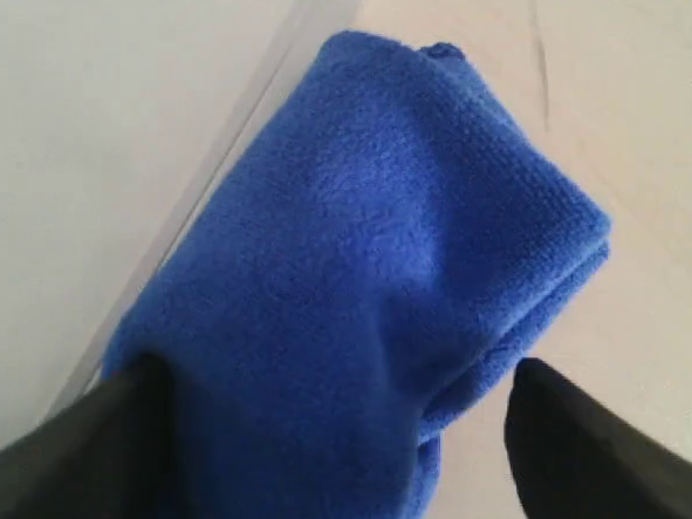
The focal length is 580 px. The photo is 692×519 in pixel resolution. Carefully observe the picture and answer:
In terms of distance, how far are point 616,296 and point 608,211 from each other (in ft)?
0.079

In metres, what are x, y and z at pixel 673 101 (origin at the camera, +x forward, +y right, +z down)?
(0.170, 0.096, -0.046)

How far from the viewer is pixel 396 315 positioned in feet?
0.353

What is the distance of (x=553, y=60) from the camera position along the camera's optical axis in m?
0.160

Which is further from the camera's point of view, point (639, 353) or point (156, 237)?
point (639, 353)

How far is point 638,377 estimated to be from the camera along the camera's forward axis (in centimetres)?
16.5

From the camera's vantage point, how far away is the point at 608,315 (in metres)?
0.163

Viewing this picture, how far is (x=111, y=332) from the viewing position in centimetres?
12.8

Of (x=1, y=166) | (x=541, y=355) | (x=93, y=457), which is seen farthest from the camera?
(x=541, y=355)

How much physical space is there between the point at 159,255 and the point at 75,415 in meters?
0.047

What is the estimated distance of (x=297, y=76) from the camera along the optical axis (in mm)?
138

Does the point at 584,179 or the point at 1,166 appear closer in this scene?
the point at 1,166

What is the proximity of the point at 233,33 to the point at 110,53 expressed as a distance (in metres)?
0.028

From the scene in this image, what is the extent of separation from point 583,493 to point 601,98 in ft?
0.381

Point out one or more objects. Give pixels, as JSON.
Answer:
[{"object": "blue cloth", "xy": [358, 280]}]

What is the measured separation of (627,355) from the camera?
164mm

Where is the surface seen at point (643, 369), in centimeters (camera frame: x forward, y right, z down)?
(16.5, 8.4, 3.1)

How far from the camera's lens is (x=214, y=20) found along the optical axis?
0.441 feet
